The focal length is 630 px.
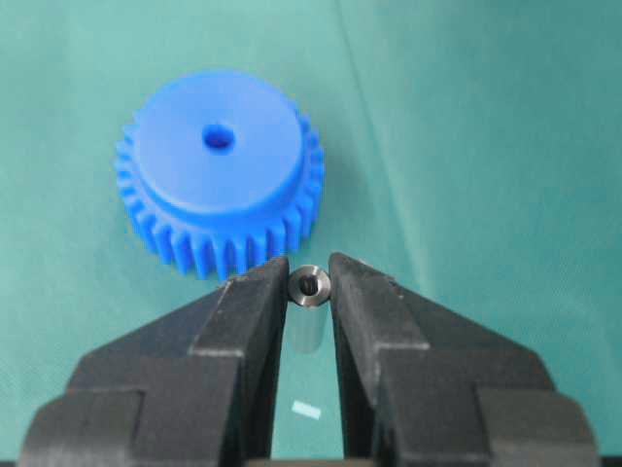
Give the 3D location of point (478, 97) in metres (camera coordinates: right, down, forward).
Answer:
(0.088, -0.074, 0.324)

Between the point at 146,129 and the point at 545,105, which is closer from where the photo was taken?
the point at 146,129

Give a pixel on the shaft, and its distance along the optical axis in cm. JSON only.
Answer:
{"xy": [311, 286], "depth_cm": 16.1}

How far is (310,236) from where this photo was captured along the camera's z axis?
0.938 feet

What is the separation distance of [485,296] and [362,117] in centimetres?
10.8

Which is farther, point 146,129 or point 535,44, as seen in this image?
point 535,44

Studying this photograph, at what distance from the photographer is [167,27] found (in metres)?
0.337

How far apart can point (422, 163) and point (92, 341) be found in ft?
0.560

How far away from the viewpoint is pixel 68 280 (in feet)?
0.900

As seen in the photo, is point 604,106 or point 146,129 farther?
point 604,106

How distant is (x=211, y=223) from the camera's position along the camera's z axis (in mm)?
219

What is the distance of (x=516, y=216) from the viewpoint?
11.59 inches

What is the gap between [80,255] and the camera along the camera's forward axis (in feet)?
0.918

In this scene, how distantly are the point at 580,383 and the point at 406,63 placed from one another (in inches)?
7.02

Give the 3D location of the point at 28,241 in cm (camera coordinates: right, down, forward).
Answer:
(-12.4, -0.1, 28.3)

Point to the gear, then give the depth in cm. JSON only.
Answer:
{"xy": [222, 164], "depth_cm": 22.2}

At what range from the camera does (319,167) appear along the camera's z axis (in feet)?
0.791

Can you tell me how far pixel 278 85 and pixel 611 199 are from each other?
0.172 meters

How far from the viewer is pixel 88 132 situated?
30.9 centimetres
